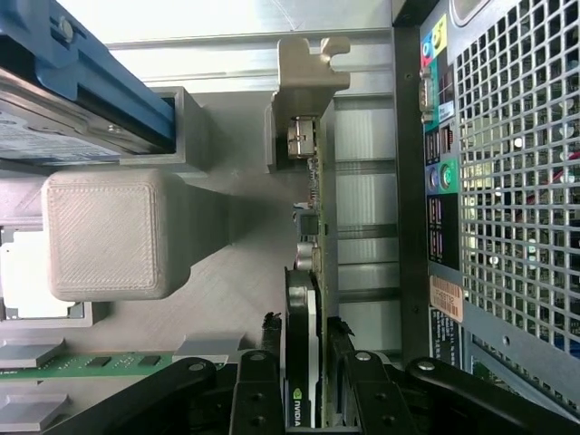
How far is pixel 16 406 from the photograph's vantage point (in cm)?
21.3

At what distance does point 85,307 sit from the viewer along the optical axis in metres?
0.204

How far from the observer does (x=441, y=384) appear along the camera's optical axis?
0.089 m

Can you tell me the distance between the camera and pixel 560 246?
104 mm

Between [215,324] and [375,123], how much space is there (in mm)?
157

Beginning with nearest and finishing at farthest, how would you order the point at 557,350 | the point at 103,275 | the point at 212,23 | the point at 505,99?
the point at 103,275
the point at 557,350
the point at 505,99
the point at 212,23

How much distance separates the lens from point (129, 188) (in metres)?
0.075

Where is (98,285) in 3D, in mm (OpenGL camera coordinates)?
(-41, -14, -75)

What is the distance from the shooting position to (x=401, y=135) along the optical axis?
20.1cm

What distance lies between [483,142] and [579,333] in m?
0.078

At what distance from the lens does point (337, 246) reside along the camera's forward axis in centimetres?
21.7

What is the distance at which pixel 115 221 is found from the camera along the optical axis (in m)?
0.075

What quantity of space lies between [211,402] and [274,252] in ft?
0.422

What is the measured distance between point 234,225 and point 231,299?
45 mm

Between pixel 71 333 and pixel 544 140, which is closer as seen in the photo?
pixel 544 140

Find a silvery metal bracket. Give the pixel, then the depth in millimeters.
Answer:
(308, 63), 96 millimeters

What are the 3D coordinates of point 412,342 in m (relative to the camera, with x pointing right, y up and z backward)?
(0.072, -0.070, -0.207)

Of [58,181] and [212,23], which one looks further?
[212,23]
